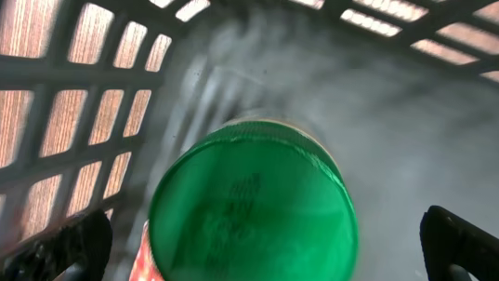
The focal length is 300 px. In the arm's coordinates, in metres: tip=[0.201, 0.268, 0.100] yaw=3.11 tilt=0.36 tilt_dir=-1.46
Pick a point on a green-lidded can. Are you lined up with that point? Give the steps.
Green-lidded can: at (252, 206)
Spot straight below the gripper: (264, 224)
Error right in the image: about -0.004 m
Error up in the image: about 0.007 m
Image right, in the arm's axes = (cos(yaw), sin(yaw)) = (cos(3.11), sin(3.11)) = (-1.000, 0.032)
Image up, in the arm's axes = (-sin(yaw), cos(yaw)) = (-0.032, -1.000)
Move = error right * image right + error up * image up = -0.004 * (-1.000, 0.032) + 0.007 * (-0.032, -1.000) = (0.004, -0.007) m
New position = tip + move = (0.201, 0.268) + (0.004, -0.007) = (0.205, 0.261) m
Length of the move = sqrt(0.004^2 + (-0.007)^2) = 0.008 m
Lined up (within 0.02 m)? 0.008 < 0.02, so yes
